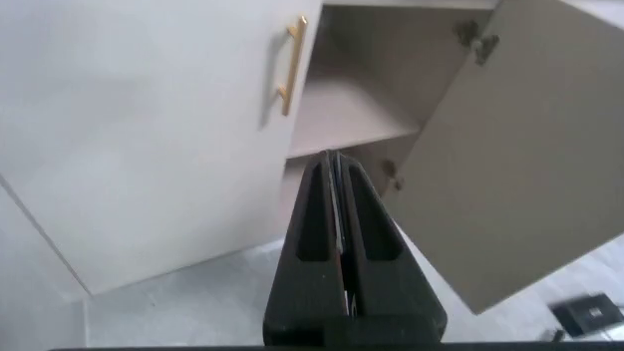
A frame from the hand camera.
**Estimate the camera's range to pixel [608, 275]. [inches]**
45.9 in.

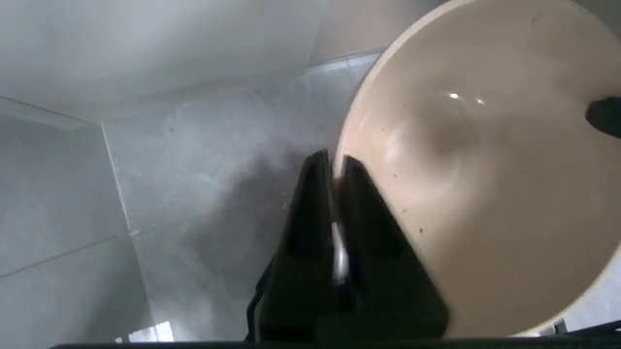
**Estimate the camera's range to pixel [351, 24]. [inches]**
22.2 in.

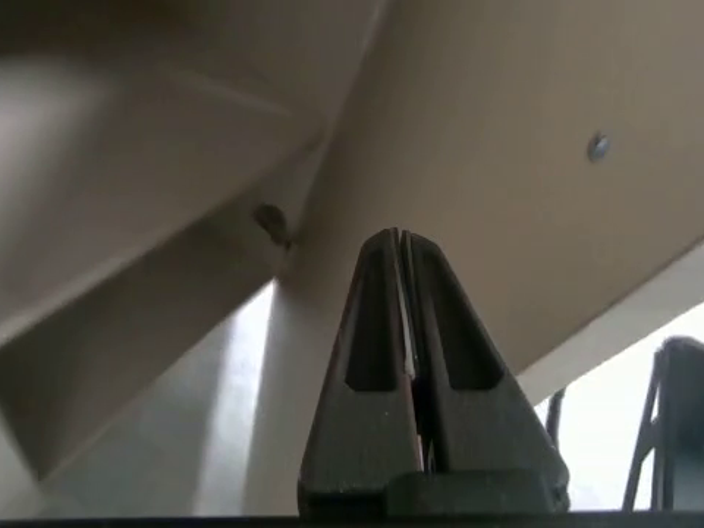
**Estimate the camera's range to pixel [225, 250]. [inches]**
27.4 in.

